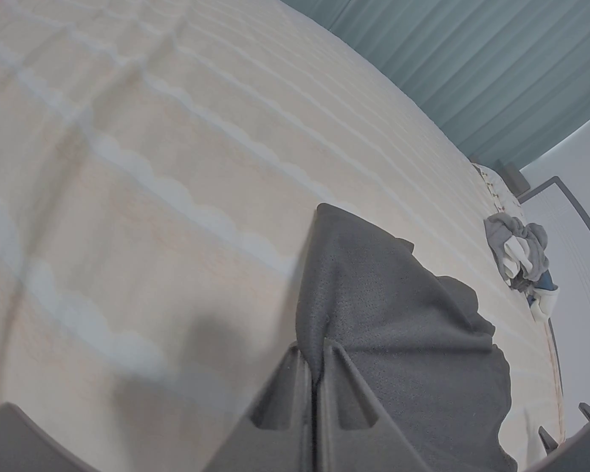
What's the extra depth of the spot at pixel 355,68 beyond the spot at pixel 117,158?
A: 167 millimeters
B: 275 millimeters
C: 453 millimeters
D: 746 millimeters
C
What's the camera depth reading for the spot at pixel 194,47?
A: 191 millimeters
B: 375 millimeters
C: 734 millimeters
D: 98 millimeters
A
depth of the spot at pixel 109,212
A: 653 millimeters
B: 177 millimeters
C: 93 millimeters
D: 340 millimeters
C
